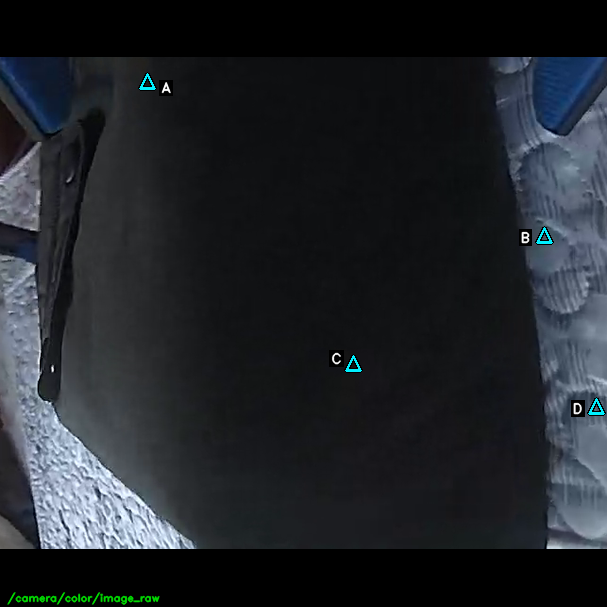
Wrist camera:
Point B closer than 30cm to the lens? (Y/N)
Y
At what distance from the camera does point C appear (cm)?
12
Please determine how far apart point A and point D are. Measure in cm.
14
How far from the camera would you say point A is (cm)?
13
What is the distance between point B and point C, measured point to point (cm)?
6
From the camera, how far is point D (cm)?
13
